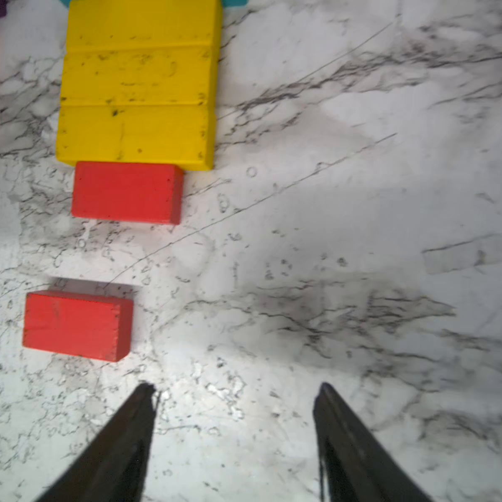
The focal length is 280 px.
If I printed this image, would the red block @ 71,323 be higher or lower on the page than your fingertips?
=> higher
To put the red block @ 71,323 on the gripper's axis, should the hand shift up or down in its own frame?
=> down
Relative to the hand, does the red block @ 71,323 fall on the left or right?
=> left
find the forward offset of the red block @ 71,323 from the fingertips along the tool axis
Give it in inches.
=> roughly 2.4in
